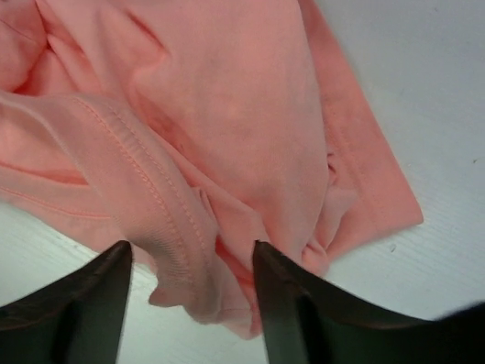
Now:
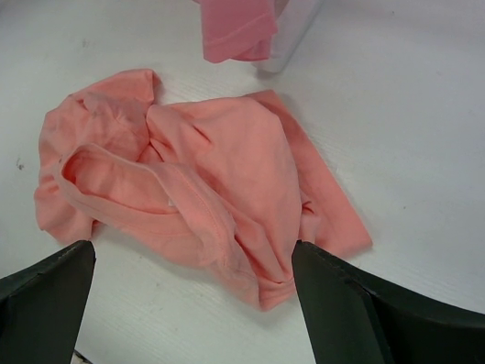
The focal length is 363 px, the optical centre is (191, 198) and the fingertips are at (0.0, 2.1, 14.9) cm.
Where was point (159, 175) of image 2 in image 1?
[56, 126]
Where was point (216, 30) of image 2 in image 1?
out of view
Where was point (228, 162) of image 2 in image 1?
[198, 90]
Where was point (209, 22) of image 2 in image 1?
out of view
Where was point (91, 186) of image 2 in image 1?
out of view
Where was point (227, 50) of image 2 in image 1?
out of view
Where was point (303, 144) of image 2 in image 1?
[324, 47]
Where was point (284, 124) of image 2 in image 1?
[302, 10]
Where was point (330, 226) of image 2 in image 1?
[359, 192]
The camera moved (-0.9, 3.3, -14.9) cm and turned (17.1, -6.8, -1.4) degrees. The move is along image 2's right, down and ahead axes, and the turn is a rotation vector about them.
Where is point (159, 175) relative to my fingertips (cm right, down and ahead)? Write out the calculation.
In image 1: (56, 126)
Lens distortion: small
With the camera's turn undone = (56, 126) rotated by (-17.1, 6.8, 1.4) degrees = (105, 233)
Disparity in y = 233 - 175 = 58 px
Pixels from centre = 233 - 198 = 35 px
Depth = (focal length * move down - pixels from centre * move ahead) / disparity = (363 * 3.3 - 35 * (-14.9)) / 58 = (1197.9 - (-521.5)) / 58 = 1719.4 / 58 = 29.6 cm
Right of the camera = (x - centre x) * depth / focal length = (159 - 191) * 29.6 / 363 = -2.6 cm
Down from the camera = (y - centre y) * depth / focal length = (175 - 198) * 29.6 / 363 = -1.9 cm
From the fingertips = (right, down, depth) - fingertips = (-2.6, -1.9, 29.6) - (0.0, 2.1, 14.9) = (-2.6, -4.0, 14.7) cm
Between the fingers? no
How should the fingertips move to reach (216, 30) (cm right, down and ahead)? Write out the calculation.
In image 1: out of view, so can't triangulate
Estimated depth: about 30.1 cm
Right of the camera = (x - centre x) * depth / focal length = (216 - 191) * 30.1 / 363 = 2.1 cm
Down from the camera = (y - centre y) * depth / focal length = (30 - 198) * 30.1 / 363 = -13.9 cm
From the fingertips = (right, down, depth) - fingertips = (2.1, -13.9, 30.1) - (0.0, 2.1, 14.9) = (2.1, -16.0, 15.2) cm
Between the fingers? no
